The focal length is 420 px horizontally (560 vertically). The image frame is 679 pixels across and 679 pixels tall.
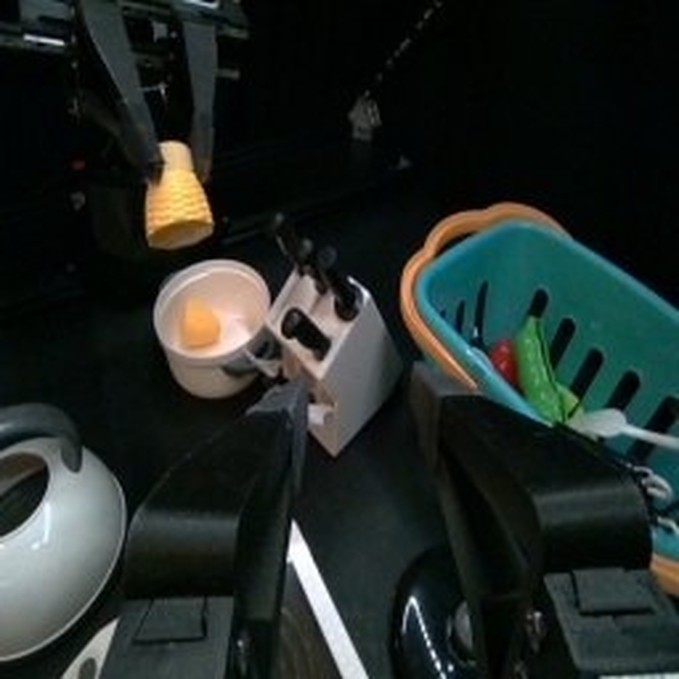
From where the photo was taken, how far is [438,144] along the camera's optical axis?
2.131ft

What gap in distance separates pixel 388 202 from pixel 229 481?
2.077ft

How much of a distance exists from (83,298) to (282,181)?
0.320 meters

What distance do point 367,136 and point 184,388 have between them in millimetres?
508

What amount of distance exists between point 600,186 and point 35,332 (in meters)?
0.662

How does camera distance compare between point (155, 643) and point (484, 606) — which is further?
point (484, 606)

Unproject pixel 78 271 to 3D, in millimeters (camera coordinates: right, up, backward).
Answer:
(-338, 67, -536)

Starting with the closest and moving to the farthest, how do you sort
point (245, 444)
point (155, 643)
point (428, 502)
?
1. point (155, 643)
2. point (245, 444)
3. point (428, 502)

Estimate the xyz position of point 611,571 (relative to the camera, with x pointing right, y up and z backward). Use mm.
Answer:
(47, -30, -71)

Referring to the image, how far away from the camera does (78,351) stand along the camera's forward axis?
18.44 inches

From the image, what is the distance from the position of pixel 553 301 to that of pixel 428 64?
0.352 meters

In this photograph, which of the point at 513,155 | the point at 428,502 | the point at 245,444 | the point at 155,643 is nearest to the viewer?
the point at 155,643

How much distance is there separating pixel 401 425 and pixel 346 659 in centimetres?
18.3

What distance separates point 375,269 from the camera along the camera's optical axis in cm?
56.8

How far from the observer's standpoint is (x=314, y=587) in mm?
289

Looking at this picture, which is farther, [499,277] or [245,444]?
[499,277]

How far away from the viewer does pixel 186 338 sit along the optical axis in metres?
0.437

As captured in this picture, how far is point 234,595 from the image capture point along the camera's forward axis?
7.0 cm

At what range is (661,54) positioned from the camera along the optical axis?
1.281 ft

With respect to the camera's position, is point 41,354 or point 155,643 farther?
point 41,354

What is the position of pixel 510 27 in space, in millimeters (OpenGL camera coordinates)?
(209, 286, -502)

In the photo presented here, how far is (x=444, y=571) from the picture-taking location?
311 mm

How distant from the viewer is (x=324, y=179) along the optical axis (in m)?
0.689
